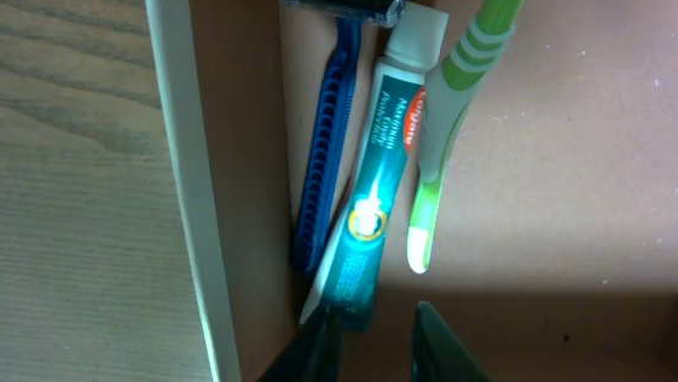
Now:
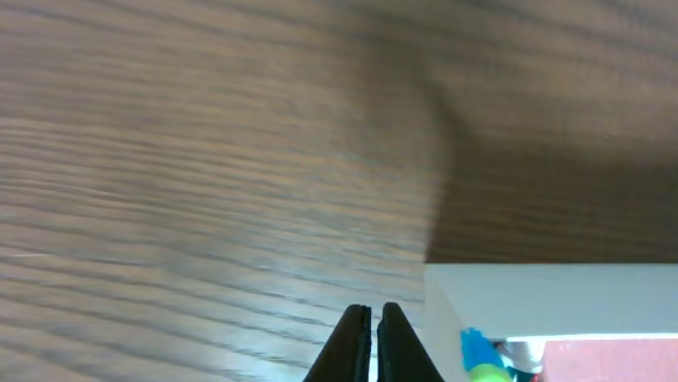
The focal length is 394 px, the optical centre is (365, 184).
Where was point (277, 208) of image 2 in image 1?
out of view
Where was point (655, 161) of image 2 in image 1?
out of view
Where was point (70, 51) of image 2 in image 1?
out of view
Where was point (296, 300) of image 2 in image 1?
out of view
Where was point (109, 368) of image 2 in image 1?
out of view
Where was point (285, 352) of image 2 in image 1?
[90, 74]
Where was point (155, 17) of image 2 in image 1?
out of view
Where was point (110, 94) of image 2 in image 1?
out of view
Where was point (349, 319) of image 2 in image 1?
on the gripper
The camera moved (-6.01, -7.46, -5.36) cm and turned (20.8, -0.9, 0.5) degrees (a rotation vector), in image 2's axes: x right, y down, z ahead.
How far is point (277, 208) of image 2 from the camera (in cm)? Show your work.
Match in image 1: out of view, so can't triangulate
Depth by eye ≈ 20.5 cm
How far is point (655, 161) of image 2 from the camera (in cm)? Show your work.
Match in image 1: out of view, so can't triangulate
Depth by eye ≈ 20.5 cm
